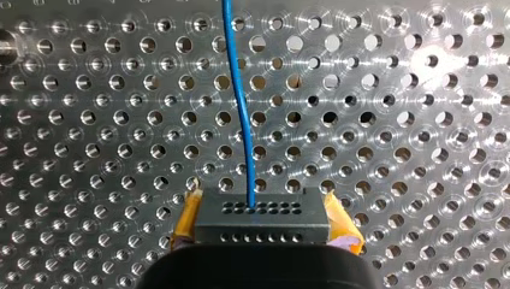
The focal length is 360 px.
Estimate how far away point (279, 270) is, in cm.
7.7
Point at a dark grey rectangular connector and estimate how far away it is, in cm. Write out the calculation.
Position in the image: (288, 217)
Endpoints: (199, 215), (326, 215)
Apparent span = 326 - 199 = 127 px
Actual span: about 3.9 cm
Distance = focal length * actual span / apparent span = 360 * 3.9 / 127 = 11.1 cm
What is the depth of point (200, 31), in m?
0.195
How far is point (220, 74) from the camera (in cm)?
19.9
